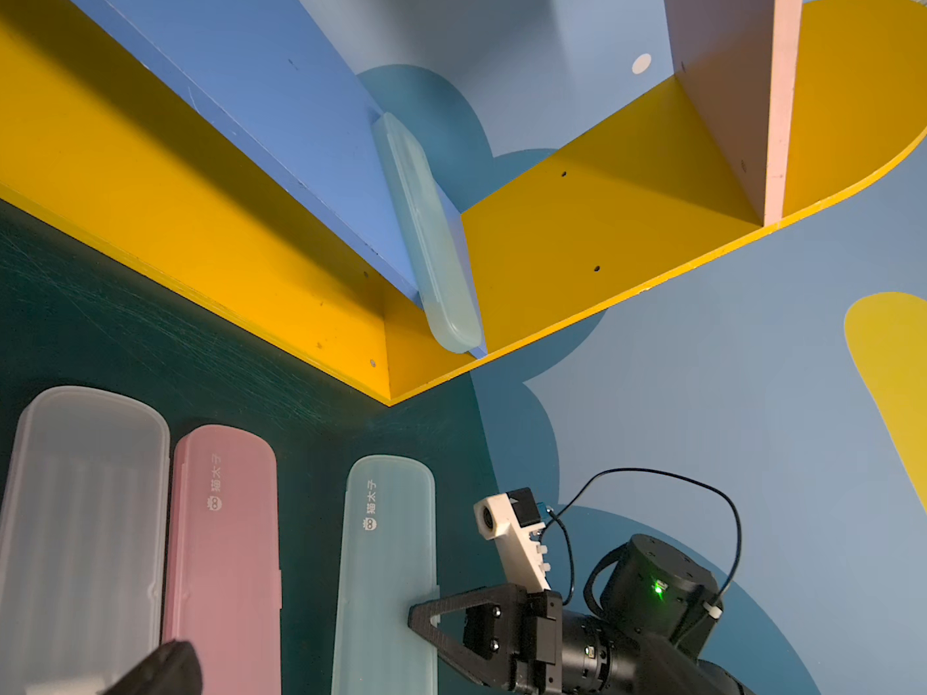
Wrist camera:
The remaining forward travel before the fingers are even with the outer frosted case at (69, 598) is 94 millimeters.
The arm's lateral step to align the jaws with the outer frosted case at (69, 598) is 176 millimeters left.
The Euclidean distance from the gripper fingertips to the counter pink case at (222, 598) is 239 millimeters.
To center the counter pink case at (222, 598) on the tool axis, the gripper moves 126 millimeters left and 150 millimeters down.
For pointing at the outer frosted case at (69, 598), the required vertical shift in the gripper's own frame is down.
